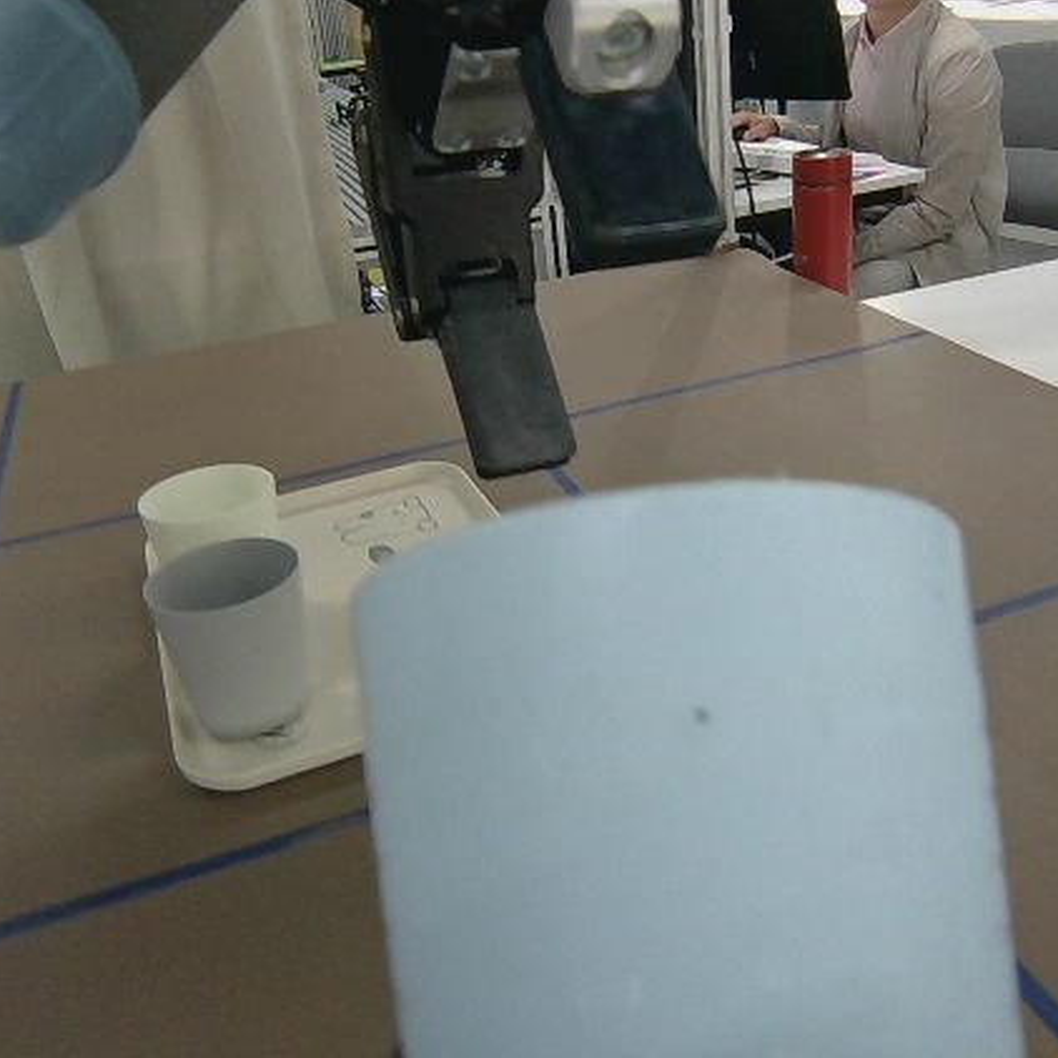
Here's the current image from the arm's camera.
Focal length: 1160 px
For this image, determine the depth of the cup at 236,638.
~555 mm.
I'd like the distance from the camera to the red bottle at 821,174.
~1235 mm.
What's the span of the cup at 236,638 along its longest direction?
~102 mm.
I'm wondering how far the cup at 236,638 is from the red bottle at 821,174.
~881 mm.
